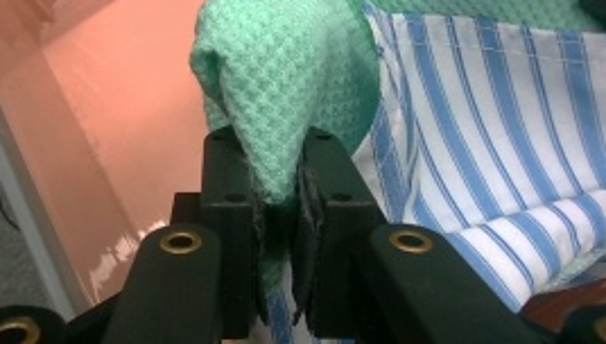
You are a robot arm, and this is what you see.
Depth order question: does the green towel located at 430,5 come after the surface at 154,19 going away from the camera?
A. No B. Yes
A
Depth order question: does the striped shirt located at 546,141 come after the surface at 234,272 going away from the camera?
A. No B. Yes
B
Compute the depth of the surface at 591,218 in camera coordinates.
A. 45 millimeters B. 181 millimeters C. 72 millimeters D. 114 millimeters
D
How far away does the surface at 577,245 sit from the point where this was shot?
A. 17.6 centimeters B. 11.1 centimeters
B
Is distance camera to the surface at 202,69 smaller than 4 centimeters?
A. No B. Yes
A
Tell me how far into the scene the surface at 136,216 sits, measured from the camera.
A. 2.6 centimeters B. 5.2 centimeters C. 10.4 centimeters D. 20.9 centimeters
D
